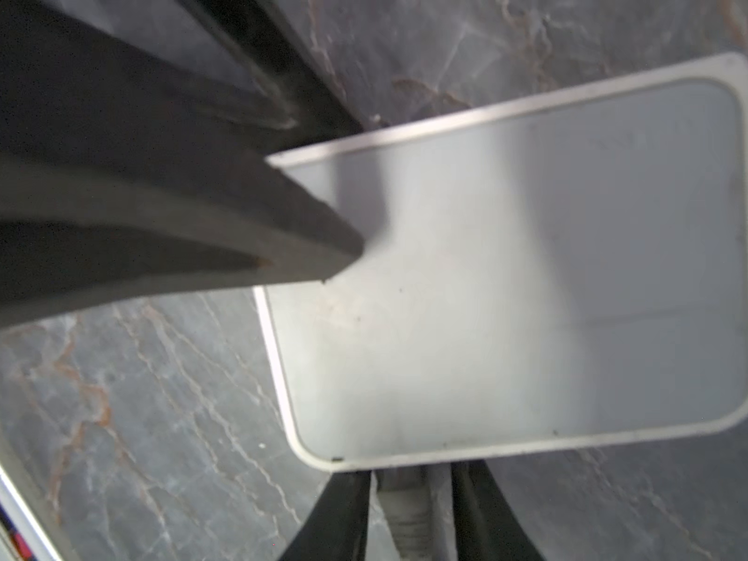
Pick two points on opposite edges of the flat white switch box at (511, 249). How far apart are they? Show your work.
Actual size ≈ 7.0 cm
Edge pixels: (496, 104), (533, 452)
Apparent size = sqrt((533 - 496)^2 + (452 - 104)^2) = 350 px
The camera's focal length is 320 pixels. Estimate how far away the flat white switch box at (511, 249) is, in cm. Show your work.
Depth = focal length * actual size / apparent size = 320 * 7.0 / 350 = 6.4 cm
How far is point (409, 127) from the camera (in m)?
0.07
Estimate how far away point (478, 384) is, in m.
0.07
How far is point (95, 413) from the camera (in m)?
0.11
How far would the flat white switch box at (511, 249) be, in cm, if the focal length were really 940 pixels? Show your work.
Depth = focal length * actual size / apparent size = 940 * 7.0 / 350 = 18.8 cm
